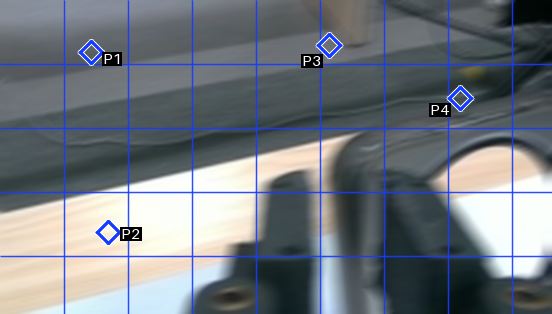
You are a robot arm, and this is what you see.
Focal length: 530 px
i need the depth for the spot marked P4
5.1 ft
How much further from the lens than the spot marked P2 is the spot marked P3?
4.9 ft
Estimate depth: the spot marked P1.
5.9 ft
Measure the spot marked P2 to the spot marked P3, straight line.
5.2 ft
